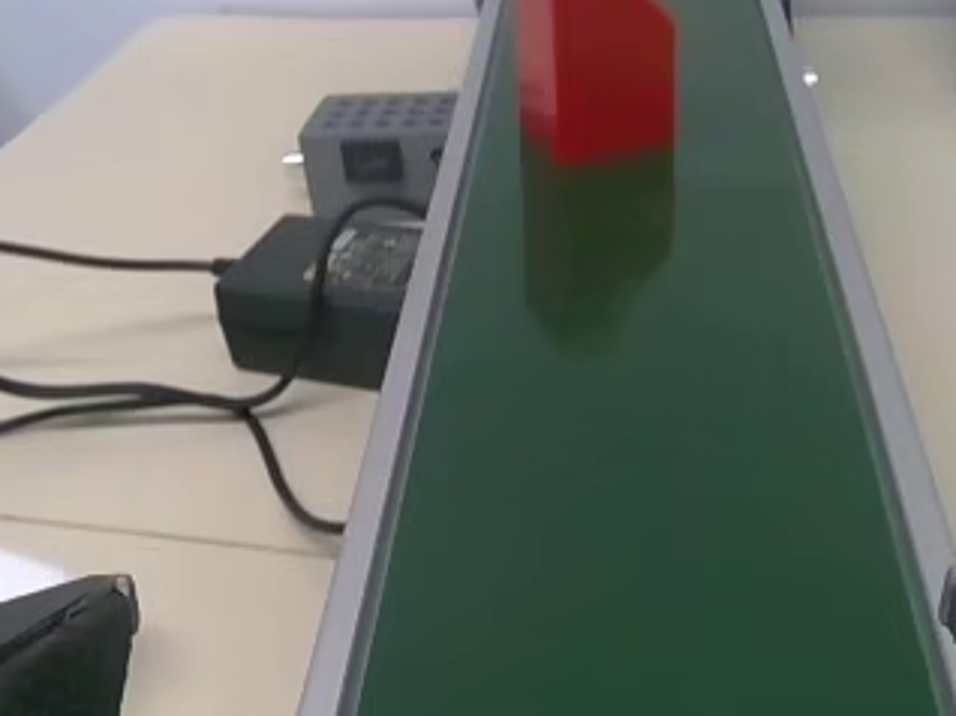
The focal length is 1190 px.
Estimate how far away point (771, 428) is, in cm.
21.8
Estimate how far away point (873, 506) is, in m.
0.199
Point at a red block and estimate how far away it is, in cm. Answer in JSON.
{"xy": [590, 31], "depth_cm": 29.5}
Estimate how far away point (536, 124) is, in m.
0.326
